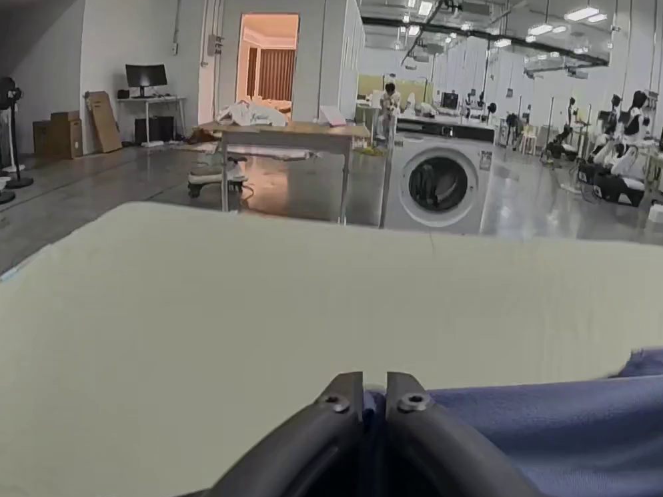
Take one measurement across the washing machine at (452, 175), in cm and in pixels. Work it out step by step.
Physical size ≈ 58.5 cm
Endpoints: (390, 171), (489, 178)
Size in pixels = √((489 - 390)² + (178 - 171)²) = 99 px
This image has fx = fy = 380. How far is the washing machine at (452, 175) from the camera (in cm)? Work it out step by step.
Depth = focal length · physical size / size in pixels = 380 · 58.5 / 99 = 224.5 cm
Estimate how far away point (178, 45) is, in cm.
565.3
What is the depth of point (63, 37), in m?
3.707
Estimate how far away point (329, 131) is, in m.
2.018
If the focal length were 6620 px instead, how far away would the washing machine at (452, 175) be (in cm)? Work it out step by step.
Depth = focal length · physical size / size in pixels = 6620 · 58.5 / 99 = 3911.8 cm
